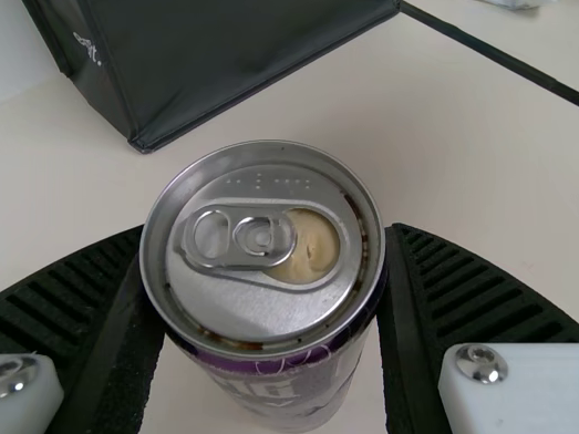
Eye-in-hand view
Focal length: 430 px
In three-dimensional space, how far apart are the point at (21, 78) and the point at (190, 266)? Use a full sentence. The segment joining the point at (21, 78) and the point at (190, 266) has a length of 33.1cm.
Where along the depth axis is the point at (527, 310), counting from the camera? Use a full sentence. From the lens, the point at (527, 310) is about 8.4cm away.
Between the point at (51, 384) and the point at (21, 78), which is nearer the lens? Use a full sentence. Of the point at (21, 78) and the point at (51, 384), the shallower in depth is the point at (51, 384).
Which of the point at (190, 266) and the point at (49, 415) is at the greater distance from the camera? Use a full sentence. Of the point at (190, 266) and the point at (49, 415), the one farther from the camera is the point at (190, 266).
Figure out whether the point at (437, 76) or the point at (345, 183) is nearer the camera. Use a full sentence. The nearer to the camera, of the point at (345, 183) and the point at (437, 76), is the point at (345, 183).
